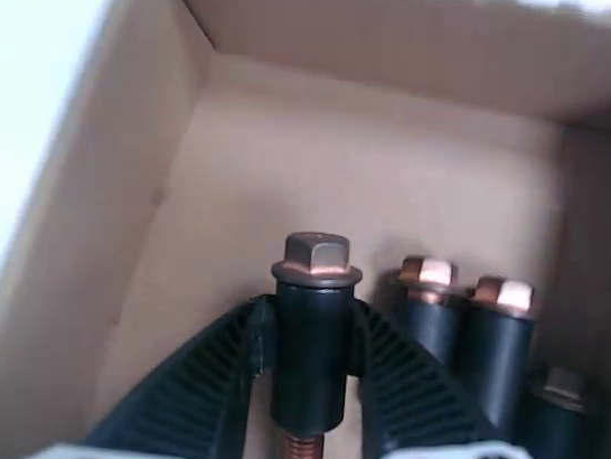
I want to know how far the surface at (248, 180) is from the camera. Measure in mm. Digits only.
179
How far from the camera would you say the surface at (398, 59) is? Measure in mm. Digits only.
165
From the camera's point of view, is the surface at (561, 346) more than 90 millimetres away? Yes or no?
Yes.
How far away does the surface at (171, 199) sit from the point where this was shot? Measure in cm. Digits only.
18.2
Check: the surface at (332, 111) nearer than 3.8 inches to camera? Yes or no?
No.
